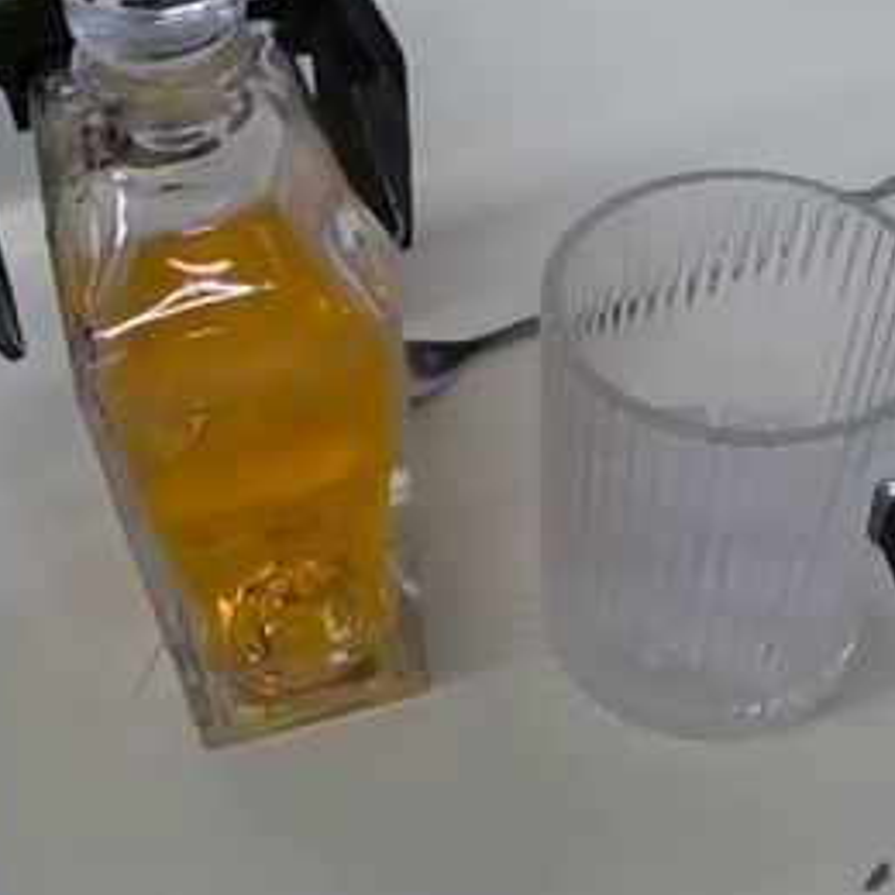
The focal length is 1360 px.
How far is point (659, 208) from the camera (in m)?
0.25
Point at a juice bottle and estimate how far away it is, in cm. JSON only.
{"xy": [218, 259], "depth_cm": 20.7}
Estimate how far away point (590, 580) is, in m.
0.26
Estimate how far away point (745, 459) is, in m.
0.21
